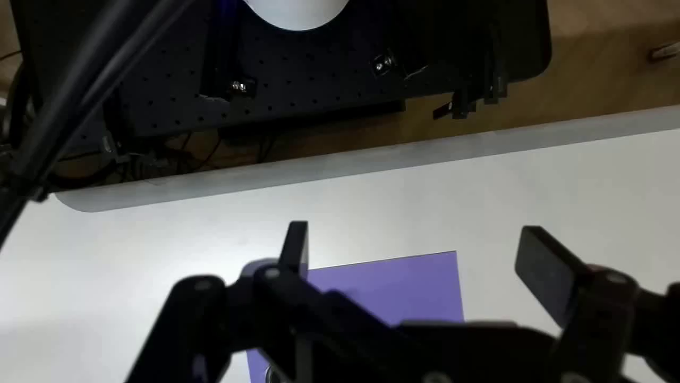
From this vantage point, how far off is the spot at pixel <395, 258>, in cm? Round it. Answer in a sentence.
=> The depth of the spot at pixel <395, 258> is 57 centimetres.
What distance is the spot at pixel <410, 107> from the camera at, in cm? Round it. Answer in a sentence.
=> The spot at pixel <410, 107> appears at a camera distance of 129 centimetres.
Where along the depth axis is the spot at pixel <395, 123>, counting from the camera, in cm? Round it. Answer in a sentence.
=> Relative to the camera, the spot at pixel <395, 123> sits at a depth of 130 centimetres.
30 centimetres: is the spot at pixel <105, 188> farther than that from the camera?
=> yep
